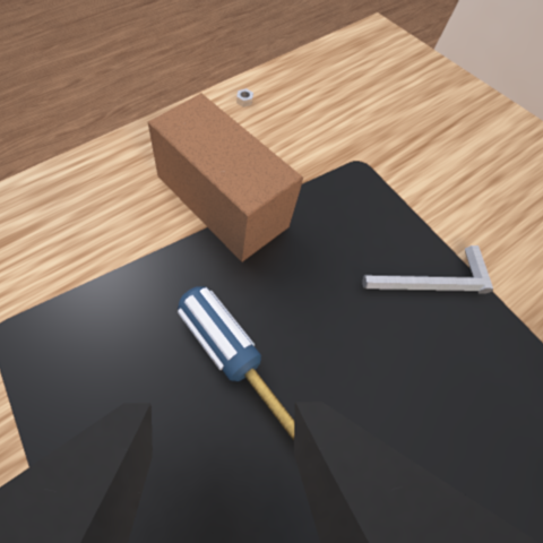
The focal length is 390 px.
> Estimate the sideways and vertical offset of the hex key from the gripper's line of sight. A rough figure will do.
Right: 13cm, up: 2cm.
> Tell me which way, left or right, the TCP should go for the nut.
Right.
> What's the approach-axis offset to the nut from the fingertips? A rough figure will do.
24cm.
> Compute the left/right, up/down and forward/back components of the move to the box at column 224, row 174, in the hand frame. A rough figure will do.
Right: 0cm, up: 9cm, forward: 13cm.
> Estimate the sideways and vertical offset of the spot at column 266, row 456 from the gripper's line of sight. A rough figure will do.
Right: 2cm, down: 6cm.
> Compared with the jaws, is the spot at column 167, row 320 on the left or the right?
Left.
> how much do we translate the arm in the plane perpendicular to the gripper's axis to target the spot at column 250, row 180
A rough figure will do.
Right: 2cm, up: 8cm.
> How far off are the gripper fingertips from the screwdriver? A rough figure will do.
10cm.
